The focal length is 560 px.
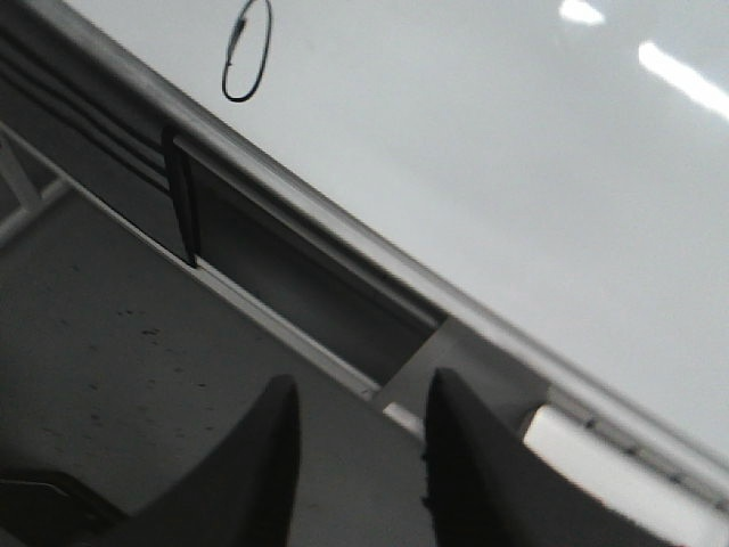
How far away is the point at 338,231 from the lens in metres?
0.37

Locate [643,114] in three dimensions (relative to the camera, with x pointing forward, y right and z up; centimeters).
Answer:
(27.4, 13.4, 7.2)

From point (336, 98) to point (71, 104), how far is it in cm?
36.1

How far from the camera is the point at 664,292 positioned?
307mm

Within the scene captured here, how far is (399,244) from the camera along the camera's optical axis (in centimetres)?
36.2

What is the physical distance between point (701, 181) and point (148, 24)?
1.130 feet

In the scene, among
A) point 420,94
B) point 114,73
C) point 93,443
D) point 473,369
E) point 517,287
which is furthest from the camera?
point 93,443

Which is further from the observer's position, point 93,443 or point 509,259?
point 93,443

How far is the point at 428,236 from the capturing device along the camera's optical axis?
1.154 ft

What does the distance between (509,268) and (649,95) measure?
11.9 centimetres

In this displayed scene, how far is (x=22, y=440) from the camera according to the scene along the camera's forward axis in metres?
1.00

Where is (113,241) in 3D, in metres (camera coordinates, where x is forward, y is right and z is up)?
(1.186, -0.540, 0.043)

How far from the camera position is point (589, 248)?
31.3 centimetres

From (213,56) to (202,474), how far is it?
339mm

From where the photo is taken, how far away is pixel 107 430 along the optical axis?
1.03 meters

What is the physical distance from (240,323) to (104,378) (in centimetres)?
27.3

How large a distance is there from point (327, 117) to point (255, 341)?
0.87 m

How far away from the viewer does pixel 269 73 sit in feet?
1.16

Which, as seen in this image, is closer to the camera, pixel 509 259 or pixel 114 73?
pixel 509 259

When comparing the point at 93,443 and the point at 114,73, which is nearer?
the point at 114,73

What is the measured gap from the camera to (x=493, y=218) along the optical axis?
0.33 metres

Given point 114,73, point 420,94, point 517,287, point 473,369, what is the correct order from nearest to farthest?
point 420,94 < point 517,287 < point 114,73 < point 473,369

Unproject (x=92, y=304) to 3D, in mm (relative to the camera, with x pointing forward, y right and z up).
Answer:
(1129, -555, -87)
